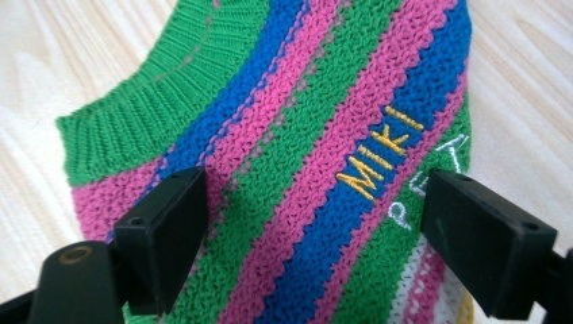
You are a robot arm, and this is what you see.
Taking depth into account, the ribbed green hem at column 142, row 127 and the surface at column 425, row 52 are 9.0 centimetres apart.
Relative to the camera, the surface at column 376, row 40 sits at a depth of 9.0 centimetres.
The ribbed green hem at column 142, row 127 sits 9.2 centimetres from the camera.
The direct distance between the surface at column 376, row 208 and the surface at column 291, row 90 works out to 4.4 centimetres.
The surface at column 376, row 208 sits 8.6 centimetres from the camera.
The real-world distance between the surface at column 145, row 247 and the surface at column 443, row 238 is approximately 7.4 centimetres.
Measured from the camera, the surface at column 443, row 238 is 7.8 centimetres away.
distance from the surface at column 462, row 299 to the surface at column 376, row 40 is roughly 8.1 centimetres
